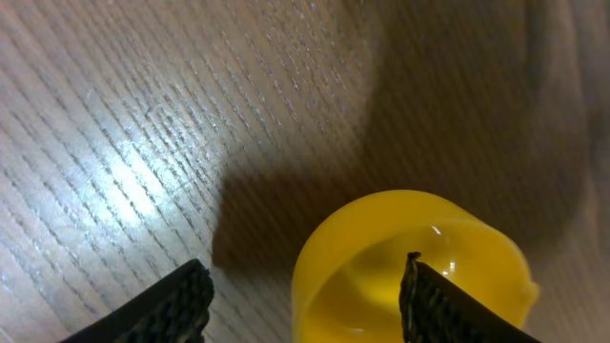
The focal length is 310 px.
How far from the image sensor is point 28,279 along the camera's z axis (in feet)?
0.318

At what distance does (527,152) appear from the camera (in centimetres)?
10.7

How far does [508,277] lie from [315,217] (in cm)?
6.5

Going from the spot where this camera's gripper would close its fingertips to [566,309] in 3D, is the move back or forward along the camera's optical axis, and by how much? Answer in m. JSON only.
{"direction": "forward", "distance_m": 0.027}

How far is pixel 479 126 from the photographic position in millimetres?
103

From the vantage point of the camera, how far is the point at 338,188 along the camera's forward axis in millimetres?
102

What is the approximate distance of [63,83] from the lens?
8.7 cm

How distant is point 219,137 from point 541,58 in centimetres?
10.8

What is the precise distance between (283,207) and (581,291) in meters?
0.124

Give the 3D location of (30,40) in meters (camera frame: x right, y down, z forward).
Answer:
(-0.076, -0.036, 0.084)

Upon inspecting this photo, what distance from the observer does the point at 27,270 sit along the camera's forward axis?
0.096m

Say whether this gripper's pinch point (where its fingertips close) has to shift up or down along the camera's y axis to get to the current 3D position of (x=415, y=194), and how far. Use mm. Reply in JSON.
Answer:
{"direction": "up", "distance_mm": 26}

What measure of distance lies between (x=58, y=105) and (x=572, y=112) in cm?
16.4

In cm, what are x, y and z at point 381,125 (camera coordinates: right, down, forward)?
(2.4, -1.5, 10.0)

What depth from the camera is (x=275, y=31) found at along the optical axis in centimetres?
9.1

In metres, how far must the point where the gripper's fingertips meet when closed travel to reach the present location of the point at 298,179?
0.032

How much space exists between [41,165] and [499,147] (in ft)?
0.478

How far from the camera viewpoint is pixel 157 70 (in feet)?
0.293

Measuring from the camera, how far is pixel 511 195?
0.360 feet

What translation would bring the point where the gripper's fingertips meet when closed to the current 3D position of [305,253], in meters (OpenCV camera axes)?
(0.000, -0.008, 0.003)

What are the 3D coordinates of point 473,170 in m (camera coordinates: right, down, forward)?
(0.057, -0.001, 0.106)

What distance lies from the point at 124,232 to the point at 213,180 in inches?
1.29
